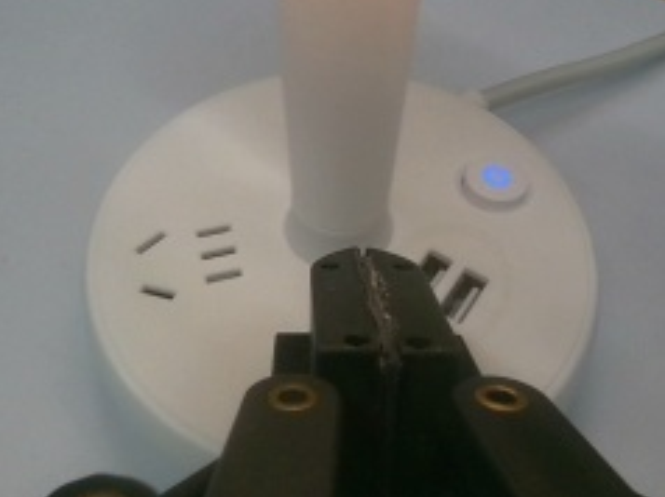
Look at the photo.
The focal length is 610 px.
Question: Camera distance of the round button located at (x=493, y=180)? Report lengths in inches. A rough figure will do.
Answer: About 6 in.

